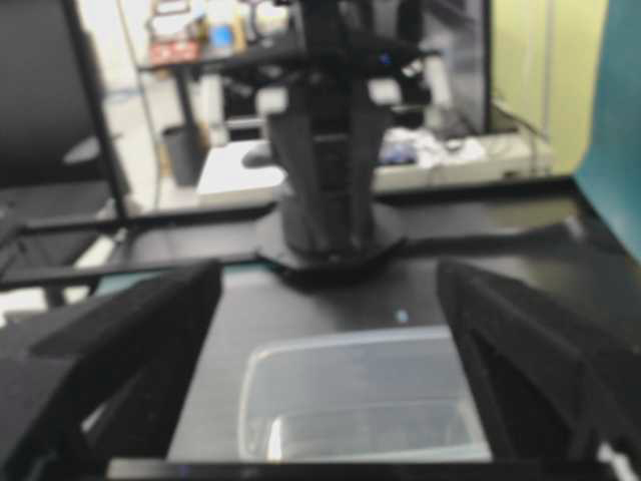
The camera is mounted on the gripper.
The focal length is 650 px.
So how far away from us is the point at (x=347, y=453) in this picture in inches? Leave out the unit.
20.0

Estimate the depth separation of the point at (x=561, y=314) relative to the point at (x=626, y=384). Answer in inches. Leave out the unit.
1.0

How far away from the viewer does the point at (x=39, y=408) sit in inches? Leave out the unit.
3.1

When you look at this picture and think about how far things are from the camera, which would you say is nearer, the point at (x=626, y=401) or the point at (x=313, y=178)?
point at (x=626, y=401)

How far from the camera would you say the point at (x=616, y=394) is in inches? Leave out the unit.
3.1

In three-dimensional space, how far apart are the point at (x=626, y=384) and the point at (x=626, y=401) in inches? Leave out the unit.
0.1

